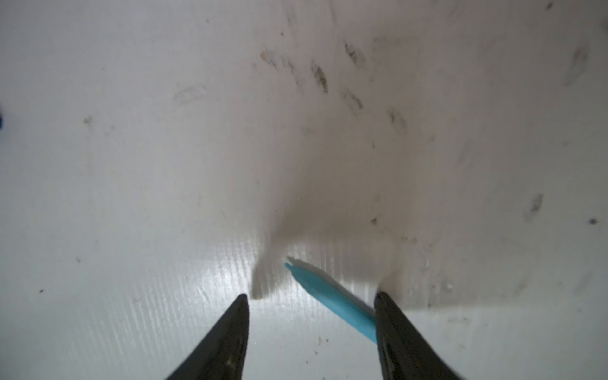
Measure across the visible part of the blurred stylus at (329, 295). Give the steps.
True size: about 4.8 cm
Edges: (288, 263), (375, 330)
Apparent size = sqrt((375 - 288)^2 + (330 - 263)^2) = 110 px
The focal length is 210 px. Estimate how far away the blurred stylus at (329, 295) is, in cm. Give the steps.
Depth = focal length * true size / apparent size = 210 * 4.8 / 110 = 9.2 cm
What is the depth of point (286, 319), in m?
0.10
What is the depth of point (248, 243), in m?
0.09
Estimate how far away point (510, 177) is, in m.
0.08
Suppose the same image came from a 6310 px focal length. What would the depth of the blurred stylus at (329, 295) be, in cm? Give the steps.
Depth = focal length * true size / apparent size = 6310 * 4.8 / 110 = 275.3 cm
